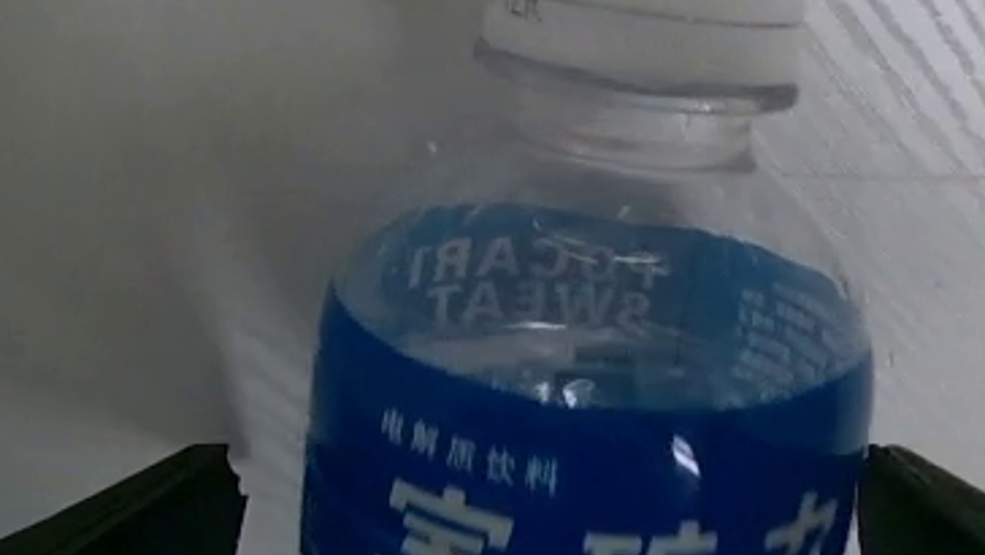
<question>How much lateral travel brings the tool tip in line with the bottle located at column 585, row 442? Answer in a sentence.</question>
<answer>Measured left/right from the fingertips, the bottle located at column 585, row 442 sits 6 mm right.</answer>
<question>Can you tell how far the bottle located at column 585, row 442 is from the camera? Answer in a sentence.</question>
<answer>From the viewpoint of this photo, the bottle located at column 585, row 442 is 98 mm away.</answer>
